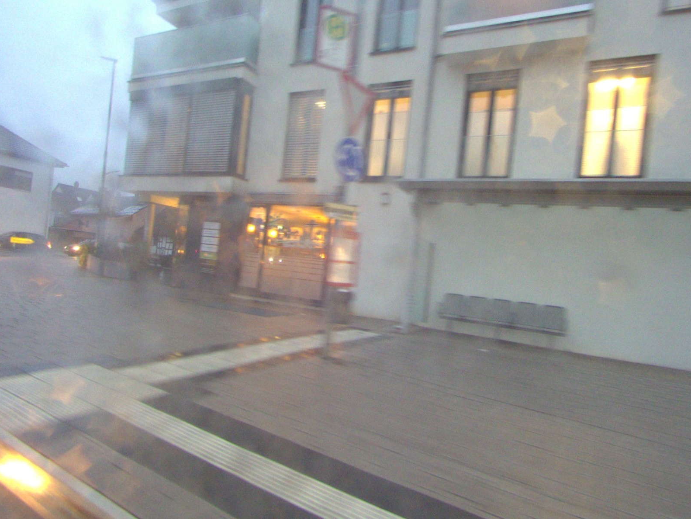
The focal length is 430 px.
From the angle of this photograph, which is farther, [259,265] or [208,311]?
[259,265]

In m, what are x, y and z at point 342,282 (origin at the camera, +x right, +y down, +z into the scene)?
(-0.04, 0.30, 5.78)

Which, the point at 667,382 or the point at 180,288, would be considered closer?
the point at 667,382

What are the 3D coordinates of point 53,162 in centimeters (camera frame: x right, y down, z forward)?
(-2641, -838, 3905)

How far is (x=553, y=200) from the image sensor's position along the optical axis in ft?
25.0

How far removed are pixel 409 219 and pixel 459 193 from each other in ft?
7.11

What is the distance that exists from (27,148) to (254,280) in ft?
122

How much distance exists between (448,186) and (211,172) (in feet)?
24.4

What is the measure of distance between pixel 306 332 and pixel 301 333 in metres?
0.12

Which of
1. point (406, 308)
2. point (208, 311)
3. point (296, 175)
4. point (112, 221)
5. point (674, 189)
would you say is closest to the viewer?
point (674, 189)

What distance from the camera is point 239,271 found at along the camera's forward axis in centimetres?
1294

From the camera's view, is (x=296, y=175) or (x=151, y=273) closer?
(x=296, y=175)

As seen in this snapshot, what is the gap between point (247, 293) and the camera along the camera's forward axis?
12553 millimetres

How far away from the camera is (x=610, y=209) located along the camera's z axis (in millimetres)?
8523

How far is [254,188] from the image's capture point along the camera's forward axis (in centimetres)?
1263

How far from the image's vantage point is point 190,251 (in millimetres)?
13608

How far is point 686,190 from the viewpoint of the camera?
6.49 metres

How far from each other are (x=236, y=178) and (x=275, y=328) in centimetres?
596

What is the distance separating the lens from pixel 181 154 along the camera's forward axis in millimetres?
13317

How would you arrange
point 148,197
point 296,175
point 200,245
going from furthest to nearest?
point 148,197 → point 200,245 → point 296,175

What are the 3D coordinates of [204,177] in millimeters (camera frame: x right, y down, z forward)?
(-4141, -2311, 12641)

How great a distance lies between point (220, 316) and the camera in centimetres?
833

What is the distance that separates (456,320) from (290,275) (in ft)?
16.0
